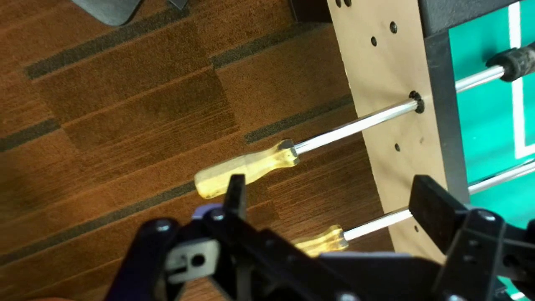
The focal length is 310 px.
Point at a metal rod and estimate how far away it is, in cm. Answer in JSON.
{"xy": [400, 109], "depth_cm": 37.1}
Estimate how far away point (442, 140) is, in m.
0.361
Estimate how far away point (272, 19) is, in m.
1.082
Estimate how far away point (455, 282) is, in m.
0.074
